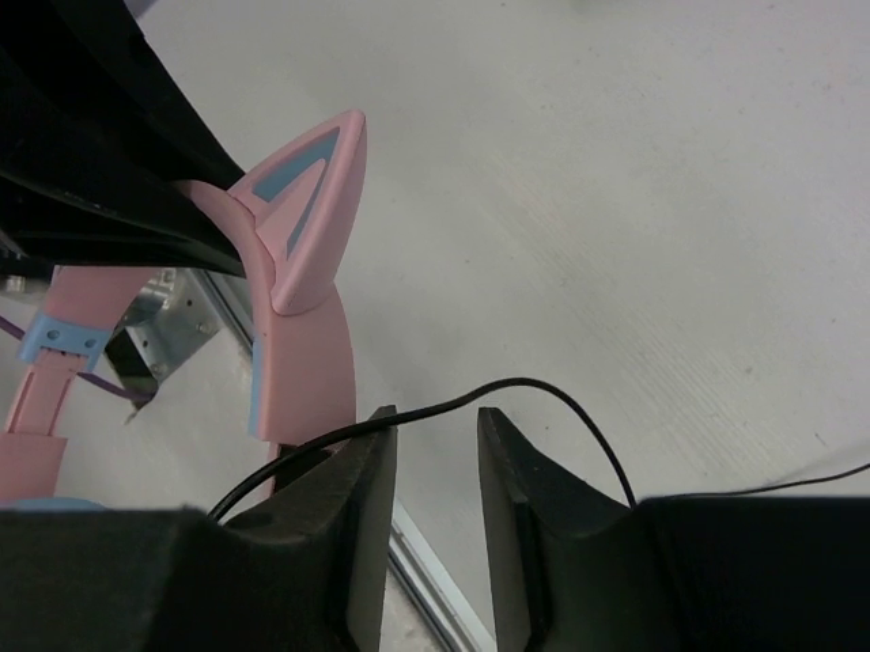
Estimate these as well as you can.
> The pink cat ear on the left side of the tool? Return a boolean.
True
> How far should I advance the hand so its fingertips are level with the pink cat ear, in cm? Answer in a sentence.
The remaining forward travel before the fingers are even with the pink cat ear is 3.5 centimetres.
